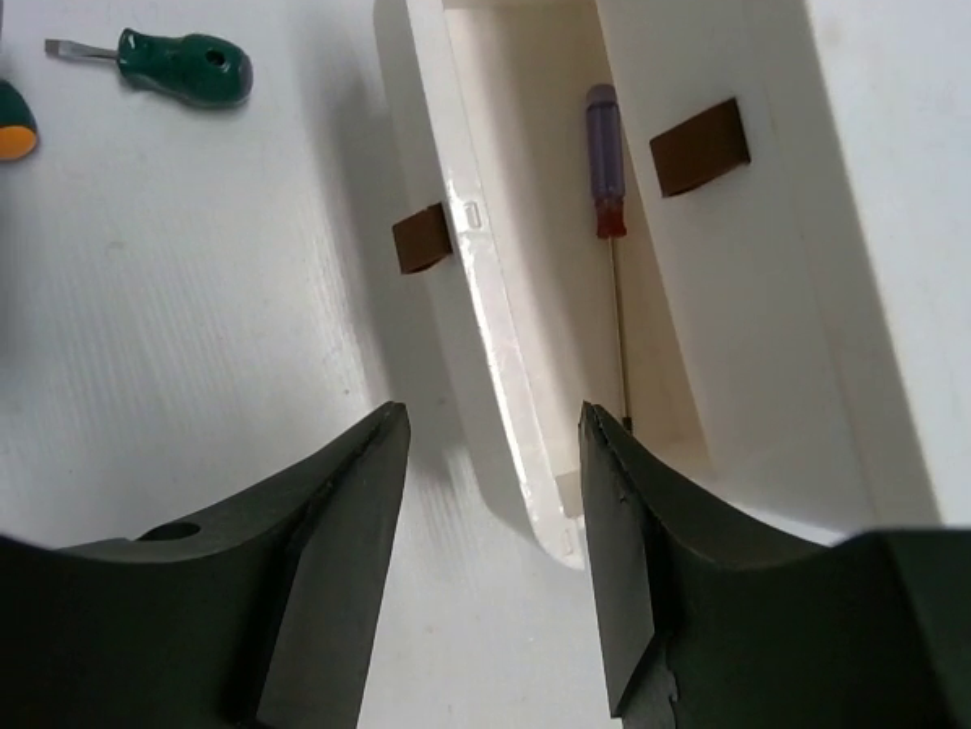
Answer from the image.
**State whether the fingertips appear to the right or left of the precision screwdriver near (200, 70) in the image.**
Right

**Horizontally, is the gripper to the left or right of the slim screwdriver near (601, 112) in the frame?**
Left

